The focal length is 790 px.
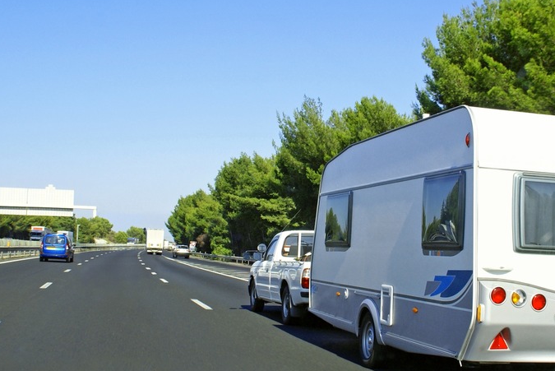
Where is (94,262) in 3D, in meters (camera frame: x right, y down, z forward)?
(-11.43, 4.86, 50.90)

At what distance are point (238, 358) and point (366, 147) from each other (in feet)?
10.5

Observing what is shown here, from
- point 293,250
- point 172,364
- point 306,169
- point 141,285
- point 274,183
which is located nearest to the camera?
point 172,364

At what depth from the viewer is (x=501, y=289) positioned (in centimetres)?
704

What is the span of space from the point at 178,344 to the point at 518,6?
23145 mm

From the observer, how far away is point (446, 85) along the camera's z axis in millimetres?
31527

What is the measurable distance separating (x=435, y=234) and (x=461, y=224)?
0.59 metres

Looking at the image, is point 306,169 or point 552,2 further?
point 306,169

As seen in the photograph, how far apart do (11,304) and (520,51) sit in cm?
1954

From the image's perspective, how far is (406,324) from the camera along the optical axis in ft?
27.8

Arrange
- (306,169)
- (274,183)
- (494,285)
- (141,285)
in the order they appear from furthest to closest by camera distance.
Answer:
(274,183) → (306,169) → (141,285) → (494,285)

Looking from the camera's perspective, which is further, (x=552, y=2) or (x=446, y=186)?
(x=552, y=2)

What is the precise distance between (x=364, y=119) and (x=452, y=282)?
38.5 m

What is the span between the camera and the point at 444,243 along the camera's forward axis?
25.2 ft

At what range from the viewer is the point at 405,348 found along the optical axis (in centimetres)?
855

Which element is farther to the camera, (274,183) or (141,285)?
(274,183)

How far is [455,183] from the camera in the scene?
7.65m

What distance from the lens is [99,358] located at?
9923mm

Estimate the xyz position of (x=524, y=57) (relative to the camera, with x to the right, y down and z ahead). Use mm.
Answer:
(9101, -4739, 28519)

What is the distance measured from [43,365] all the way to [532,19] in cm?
2311

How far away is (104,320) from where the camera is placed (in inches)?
566

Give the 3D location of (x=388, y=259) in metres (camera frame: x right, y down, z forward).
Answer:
(1.30, 0.86, 9.14)

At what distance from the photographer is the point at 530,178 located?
7.37m
